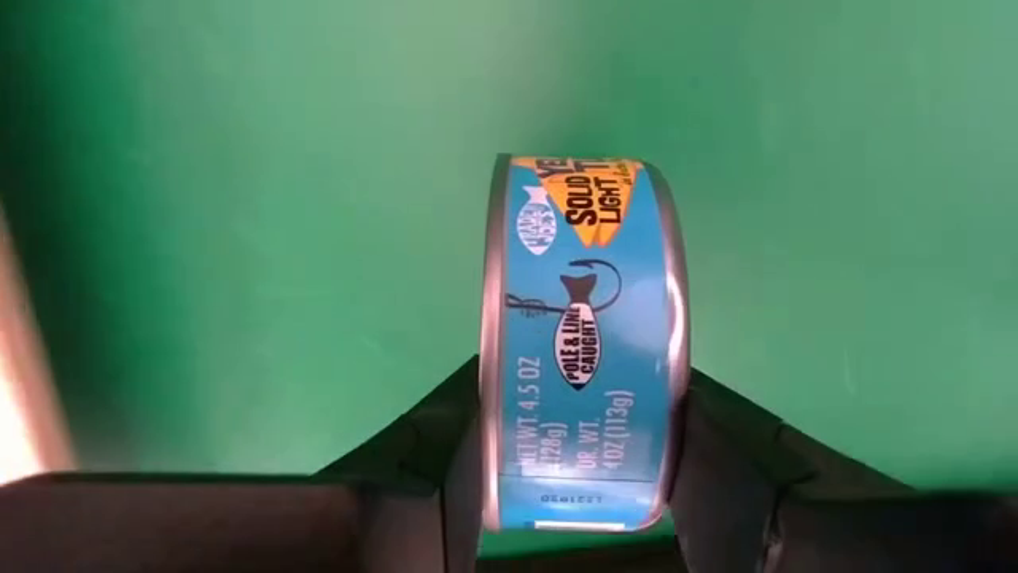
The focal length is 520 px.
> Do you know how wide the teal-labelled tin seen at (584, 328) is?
Around 3.3 centimetres.
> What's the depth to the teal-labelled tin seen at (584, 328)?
Around 8.1 centimetres.
